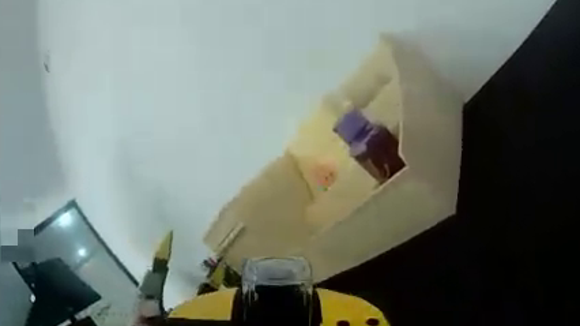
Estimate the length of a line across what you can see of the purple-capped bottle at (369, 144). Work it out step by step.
Real size ≈ 3.7 cm
Opposite edges: (355, 159), (386, 128)
Size in pixels = √((386 - 355)² + (159 - 128)²) = 44 px
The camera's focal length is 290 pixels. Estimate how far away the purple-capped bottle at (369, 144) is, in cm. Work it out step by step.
Depth = focal length · real size / size in pixels = 290 · 3.7 / 44 = 24.4 cm
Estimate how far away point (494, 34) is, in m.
0.263
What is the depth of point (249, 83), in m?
0.504
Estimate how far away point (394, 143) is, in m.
0.222
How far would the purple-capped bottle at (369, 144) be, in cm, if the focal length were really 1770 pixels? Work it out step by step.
Depth = focal length · real size / size in pixels = 1770 · 3.7 / 44 = 148.8 cm
